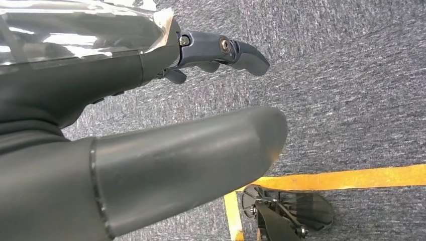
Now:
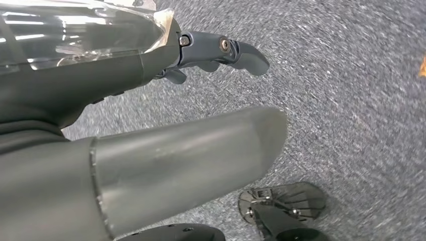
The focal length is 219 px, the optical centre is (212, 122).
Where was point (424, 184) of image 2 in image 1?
out of view
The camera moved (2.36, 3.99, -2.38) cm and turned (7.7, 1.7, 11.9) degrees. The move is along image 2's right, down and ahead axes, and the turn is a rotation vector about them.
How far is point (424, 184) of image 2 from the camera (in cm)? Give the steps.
Match in image 1: out of view, so can't triangulate
Estimated depth ≈ 30.2 cm
